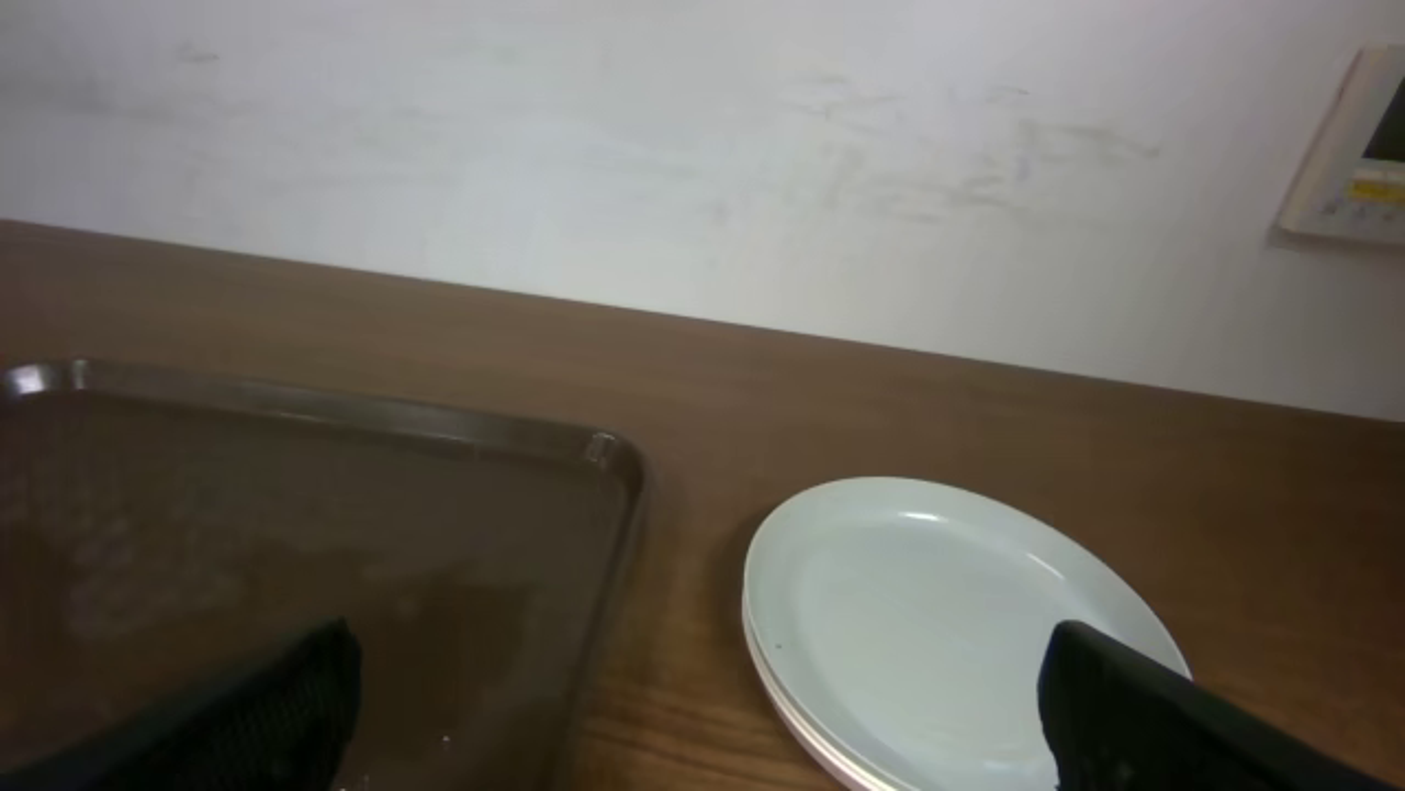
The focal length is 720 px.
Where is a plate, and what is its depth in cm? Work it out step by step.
Location: (914, 583)
Opposite edges: (751, 634), (1166, 634)
Size in the image = 1166 − 751 = 415 px
Actual size ≈ 18.5 cm
Depth = focal length × actual size / size in the image = 720 × 18.5 / 415 = 32.1 cm
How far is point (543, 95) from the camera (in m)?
0.570
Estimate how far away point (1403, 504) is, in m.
0.466
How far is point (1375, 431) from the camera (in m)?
0.557
